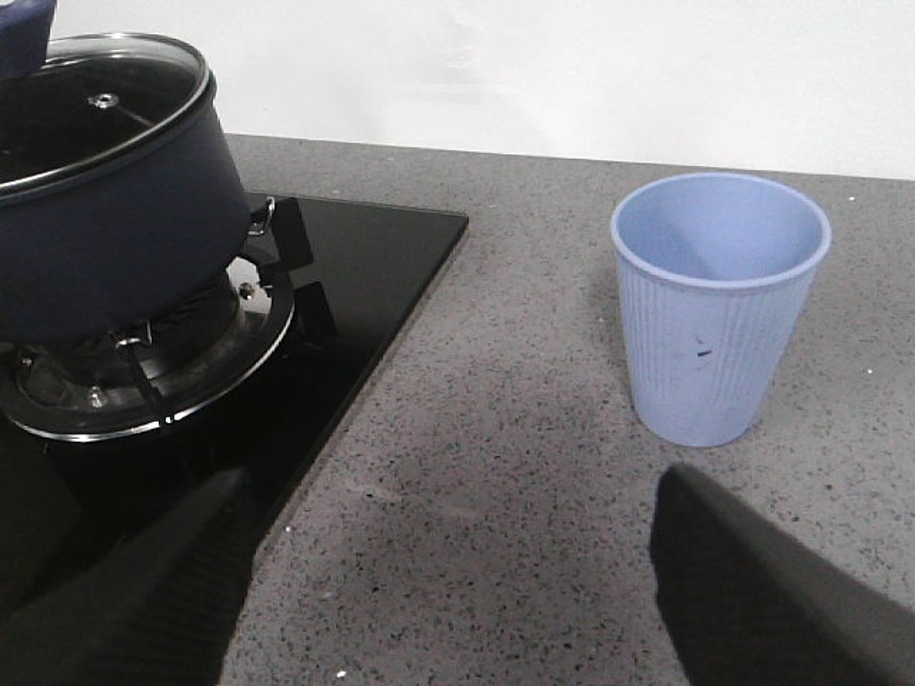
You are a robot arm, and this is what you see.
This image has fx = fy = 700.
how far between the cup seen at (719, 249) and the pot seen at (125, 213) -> 0.268m
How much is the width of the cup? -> 0.075m
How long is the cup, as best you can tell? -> 0.122m
